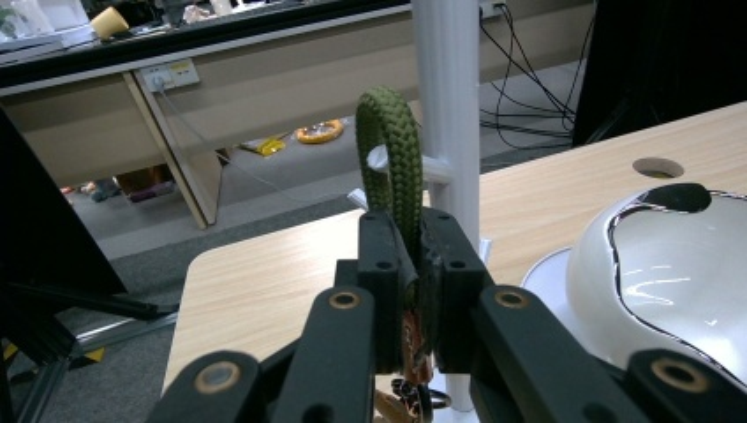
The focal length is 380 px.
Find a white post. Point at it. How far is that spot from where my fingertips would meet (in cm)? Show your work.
Where the fingertips would meet: pixel (405, 237), depth ≈ 11.4 cm
White post: pixel (444, 18), depth ≈ 11.1 cm
Ahead = object depth − fingertip depth = 11.1 − 11.4 = -0.3 cm
Right of the fingertips ≈ 1.1 cm
Down from the fingertips ≈ -6.4 cm
Distance = √(ahead² + right² + down²) = √((-0.3)² + 1.1² + (-6.4)²) = 6.5 cm
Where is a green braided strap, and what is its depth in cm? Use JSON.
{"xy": [384, 120], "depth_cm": 9.2}
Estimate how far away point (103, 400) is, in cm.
98.5
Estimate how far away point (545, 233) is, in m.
0.39
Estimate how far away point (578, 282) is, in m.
0.23
